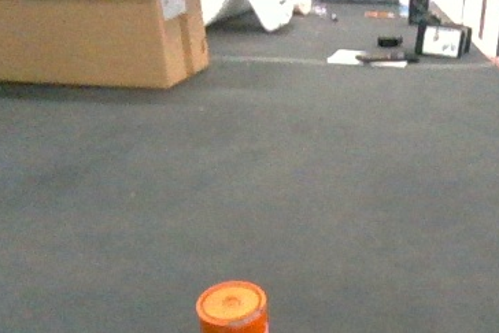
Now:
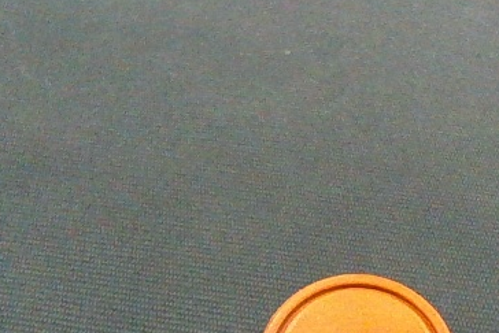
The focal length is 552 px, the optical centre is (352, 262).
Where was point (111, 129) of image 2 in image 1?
[121, 279]
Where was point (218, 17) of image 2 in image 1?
[181, 227]
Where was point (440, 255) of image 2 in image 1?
[289, 318]
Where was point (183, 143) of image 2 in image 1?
[160, 282]
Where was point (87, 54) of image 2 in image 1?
[107, 248]
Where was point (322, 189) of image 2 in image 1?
hidden
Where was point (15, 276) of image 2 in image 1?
out of view
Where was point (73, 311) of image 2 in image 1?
out of view
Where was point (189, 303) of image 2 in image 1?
out of view
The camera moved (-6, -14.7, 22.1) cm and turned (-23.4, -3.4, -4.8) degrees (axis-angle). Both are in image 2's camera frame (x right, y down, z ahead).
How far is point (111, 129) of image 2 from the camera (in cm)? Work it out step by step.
Match in image 1: (121, 279)
Lens distortion: small
With the camera's turn undone = (121, 279) rotated by (23.4, 3.4, 4.8) degrees = (151, 26)
Parallax in y = 26 - 129 = -103 px
Pixels from centre = 26 - 262 = -236 px
Depth = (focal length * move down - pixels from centre * move ahead) / parallax = (552 * (-14.7) - (-236) * 22.1) / (-103) = (-8114.4 - (-5215.6)) / (-103) = -2898.8 / (-103) = 28.1 cm
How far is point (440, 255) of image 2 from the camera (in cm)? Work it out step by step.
Match in image 1: (289, 318)
Lens distortion: small
With the camera's turn undone = (289, 318) rotated by (23.4, 3.4, 4.8) degrees = (326, 83)
Parallax in y = 83 - 255 = -172 px
Pixels from centre = 83 - 262 = -179 px
Depth = (focal length * move down - pixels from centre * move ahead) / parallax = (552 * (-14.7) - (-179) * 22.1) / (-172) = (-8114.4 - (-3955.9)) / (-172) = -4158.5 / (-172) = 24.2 cm
